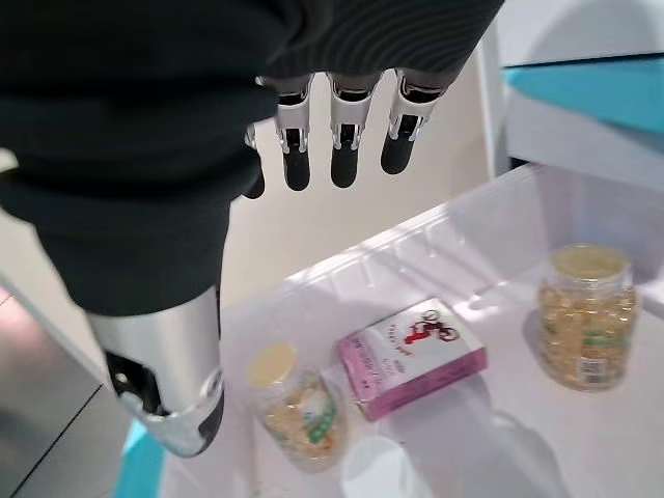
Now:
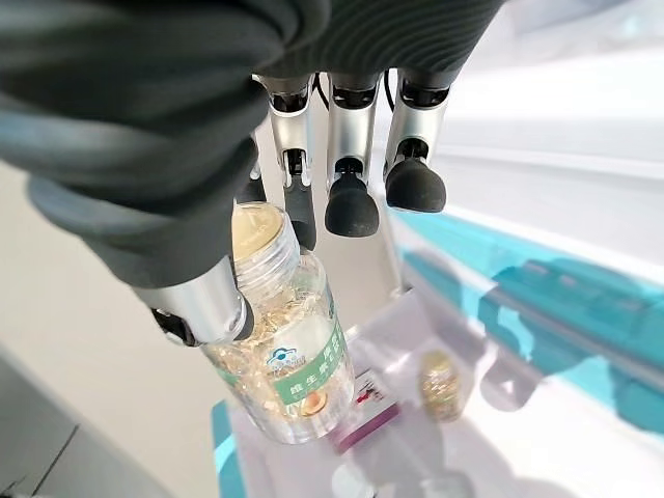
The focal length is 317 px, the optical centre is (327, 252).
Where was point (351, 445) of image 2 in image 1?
[391, 409]
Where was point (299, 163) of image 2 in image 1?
on the gripper
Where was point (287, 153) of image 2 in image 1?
on the gripper
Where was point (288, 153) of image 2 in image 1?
on the gripper
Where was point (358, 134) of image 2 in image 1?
moved
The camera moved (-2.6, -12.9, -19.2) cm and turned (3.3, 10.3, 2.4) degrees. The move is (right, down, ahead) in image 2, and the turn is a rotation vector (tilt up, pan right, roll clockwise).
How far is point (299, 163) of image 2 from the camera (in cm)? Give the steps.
In image 1: it moves with the camera, so can't triangulate
Depth ≈ 13.1 cm
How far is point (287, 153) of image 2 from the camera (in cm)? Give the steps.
In image 1: it moves with the camera, so can't triangulate
Depth ≈ 12.7 cm
